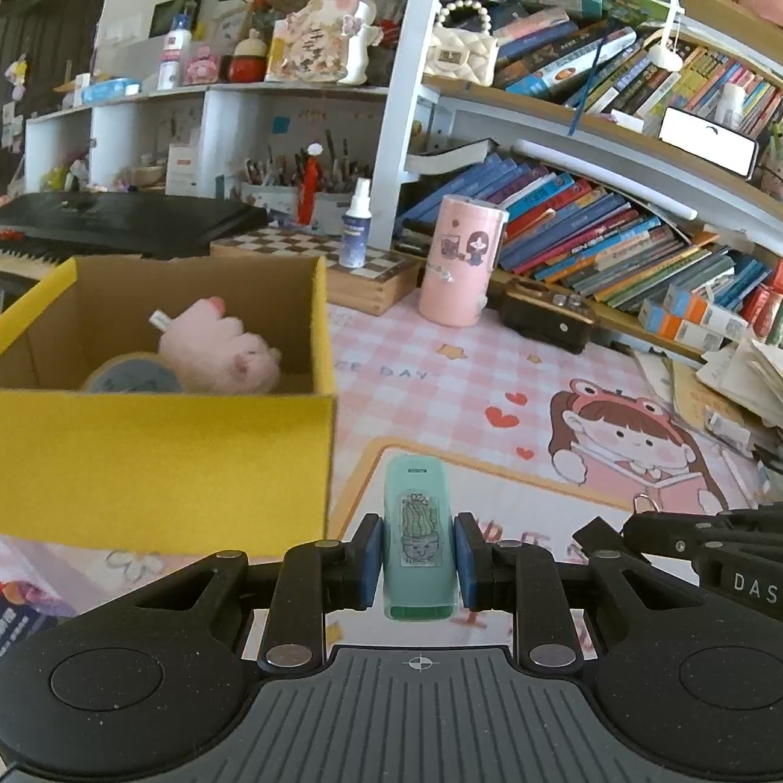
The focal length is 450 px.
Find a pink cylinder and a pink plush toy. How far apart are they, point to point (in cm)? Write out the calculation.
Pink cylinder: at (461, 262), depth ≈ 52.6 cm
Pink plush toy: at (222, 356), depth ≈ 30.2 cm
Gap in the image plane ≈ 23.9 cm
Depth gap = 52.6 − 30.2 = 22.4 cm
Total distance = √(gap in the image plane² + depth gap²) = √(23.9² + 22.4²) = 32.8 cm
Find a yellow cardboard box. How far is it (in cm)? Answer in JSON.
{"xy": [138, 464], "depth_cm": 18.6}
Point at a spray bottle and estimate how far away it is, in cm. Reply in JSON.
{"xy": [356, 224], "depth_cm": 52.1}
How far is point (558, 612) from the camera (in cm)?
7.1
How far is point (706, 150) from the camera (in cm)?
47.3
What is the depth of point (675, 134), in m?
0.492
